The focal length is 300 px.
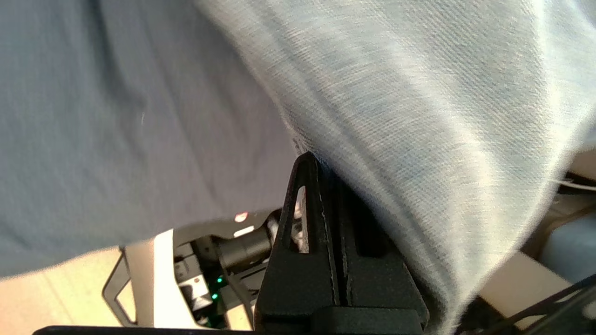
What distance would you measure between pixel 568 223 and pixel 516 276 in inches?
15.16

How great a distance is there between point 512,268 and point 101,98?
3.725 feet

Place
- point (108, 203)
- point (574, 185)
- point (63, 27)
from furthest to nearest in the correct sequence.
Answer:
point (574, 185)
point (108, 203)
point (63, 27)

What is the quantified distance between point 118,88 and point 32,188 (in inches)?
2.80

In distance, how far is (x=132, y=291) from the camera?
598 mm

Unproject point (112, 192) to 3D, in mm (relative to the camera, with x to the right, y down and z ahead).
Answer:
(-111, 12, 179)

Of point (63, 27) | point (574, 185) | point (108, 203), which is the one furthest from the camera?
point (574, 185)

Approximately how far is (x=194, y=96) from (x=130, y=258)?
1.699 ft

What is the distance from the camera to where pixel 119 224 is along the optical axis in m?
0.20

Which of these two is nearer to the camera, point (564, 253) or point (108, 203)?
point (108, 203)

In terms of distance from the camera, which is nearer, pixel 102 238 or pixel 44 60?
pixel 44 60

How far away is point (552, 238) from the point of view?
107.6 centimetres

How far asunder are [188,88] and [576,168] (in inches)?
50.44

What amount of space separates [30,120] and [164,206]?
91mm

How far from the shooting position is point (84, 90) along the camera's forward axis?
0.15 metres

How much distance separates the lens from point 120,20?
0.14m

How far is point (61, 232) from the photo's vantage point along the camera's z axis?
7.59 inches

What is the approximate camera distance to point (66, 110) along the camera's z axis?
146 mm

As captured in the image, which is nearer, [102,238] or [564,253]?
[102,238]

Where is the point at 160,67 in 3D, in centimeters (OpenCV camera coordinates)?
(-7.2, -5.5, 15.8)

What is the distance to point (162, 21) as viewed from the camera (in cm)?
15.0

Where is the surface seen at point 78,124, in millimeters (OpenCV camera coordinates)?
(-111, -24, 151)

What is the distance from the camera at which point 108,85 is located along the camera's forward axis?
150 mm
